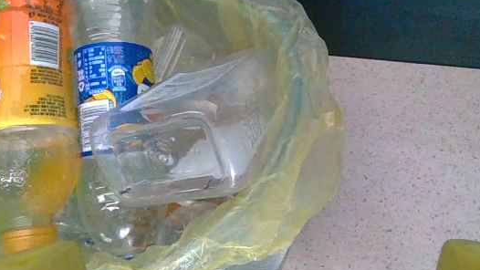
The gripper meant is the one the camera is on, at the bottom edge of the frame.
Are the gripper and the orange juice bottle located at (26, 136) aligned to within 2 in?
No.
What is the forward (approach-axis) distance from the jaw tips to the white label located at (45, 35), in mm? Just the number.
182
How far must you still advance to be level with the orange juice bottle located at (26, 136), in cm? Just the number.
13.1
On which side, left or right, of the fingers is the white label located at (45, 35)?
left
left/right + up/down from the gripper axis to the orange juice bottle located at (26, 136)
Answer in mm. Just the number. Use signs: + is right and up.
(-147, -34)
